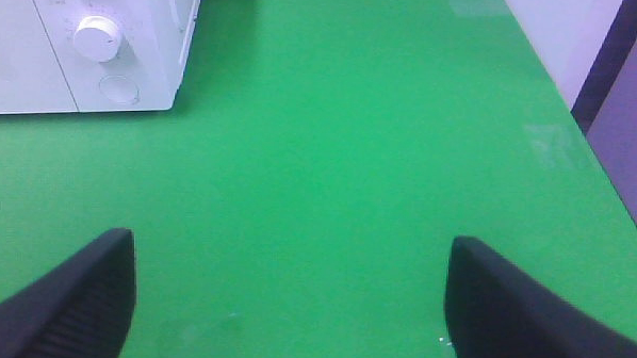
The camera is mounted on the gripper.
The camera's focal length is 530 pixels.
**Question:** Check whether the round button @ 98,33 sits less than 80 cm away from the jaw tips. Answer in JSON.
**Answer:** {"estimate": true}

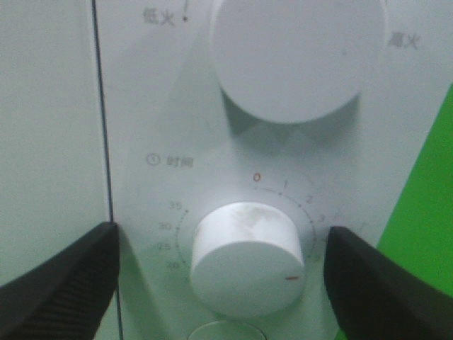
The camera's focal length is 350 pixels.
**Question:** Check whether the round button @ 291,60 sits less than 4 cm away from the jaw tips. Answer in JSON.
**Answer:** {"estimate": false}

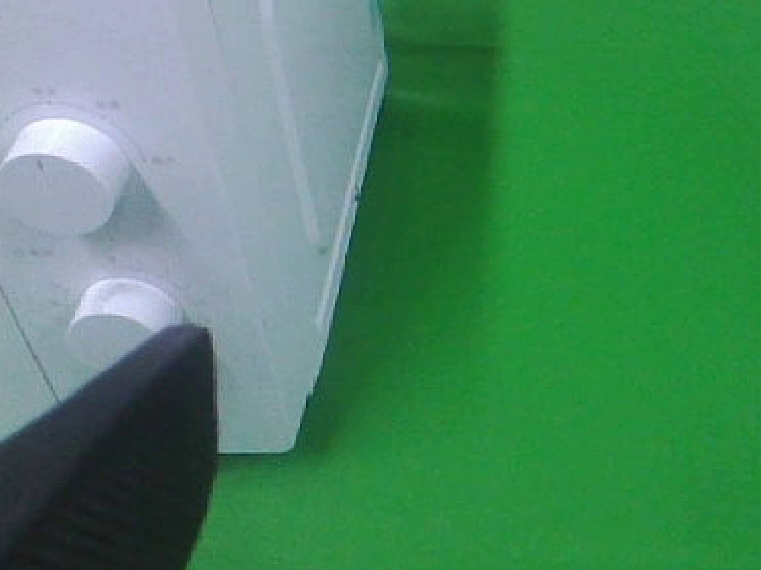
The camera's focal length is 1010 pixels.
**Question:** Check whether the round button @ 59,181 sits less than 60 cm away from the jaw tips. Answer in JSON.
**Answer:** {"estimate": true}

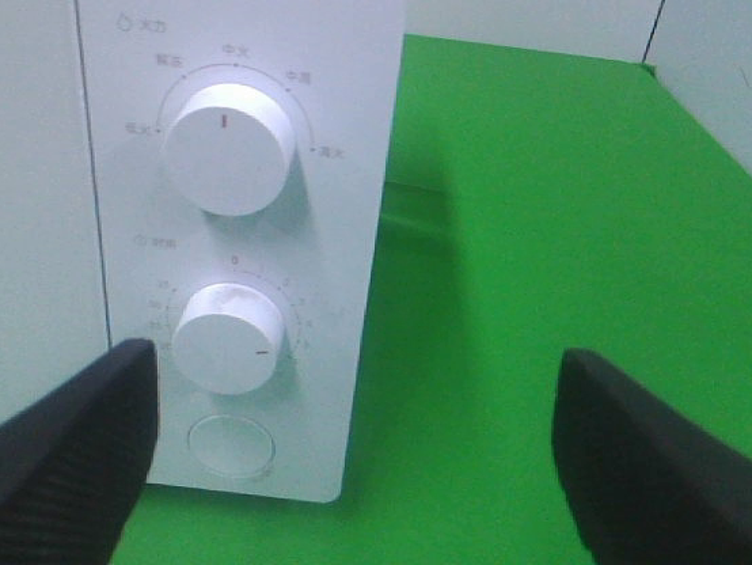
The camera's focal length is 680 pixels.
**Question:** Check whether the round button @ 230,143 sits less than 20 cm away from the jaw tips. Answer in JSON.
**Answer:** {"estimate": true}

